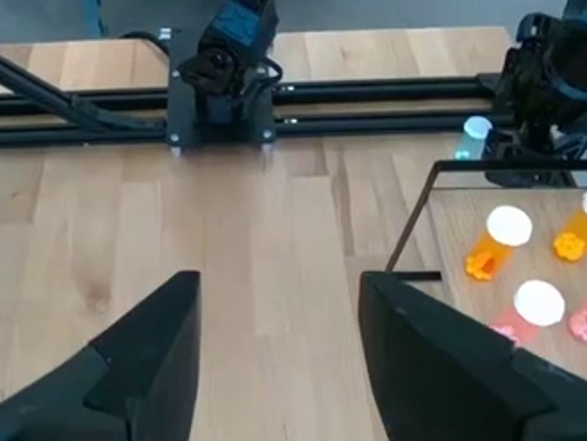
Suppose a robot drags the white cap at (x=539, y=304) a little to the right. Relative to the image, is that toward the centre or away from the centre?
away from the centre

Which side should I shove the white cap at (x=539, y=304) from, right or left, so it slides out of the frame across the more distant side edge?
right

